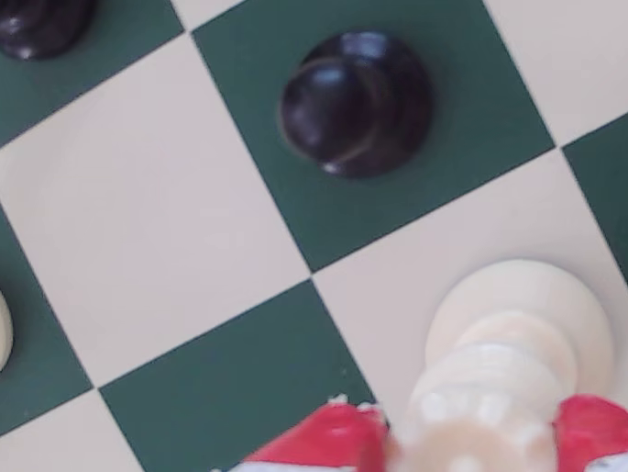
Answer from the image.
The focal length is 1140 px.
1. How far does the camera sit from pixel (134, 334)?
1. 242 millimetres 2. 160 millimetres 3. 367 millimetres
2
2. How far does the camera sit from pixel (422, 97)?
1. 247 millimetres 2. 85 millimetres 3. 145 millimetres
3
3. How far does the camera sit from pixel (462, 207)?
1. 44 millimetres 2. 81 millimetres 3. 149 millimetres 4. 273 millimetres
3
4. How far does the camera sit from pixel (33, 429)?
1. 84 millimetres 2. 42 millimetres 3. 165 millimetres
3
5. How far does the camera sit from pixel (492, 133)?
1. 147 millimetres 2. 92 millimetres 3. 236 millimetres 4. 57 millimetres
1
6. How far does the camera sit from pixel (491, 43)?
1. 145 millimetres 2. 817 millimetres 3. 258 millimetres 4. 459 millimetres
1
